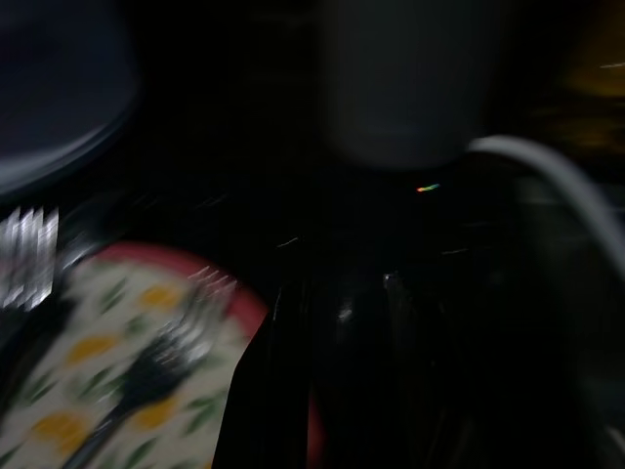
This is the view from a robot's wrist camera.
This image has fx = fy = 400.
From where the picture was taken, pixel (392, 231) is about 228 mm away.
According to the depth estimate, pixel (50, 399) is 156 mm from the camera.
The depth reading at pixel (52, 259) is 198 mm.
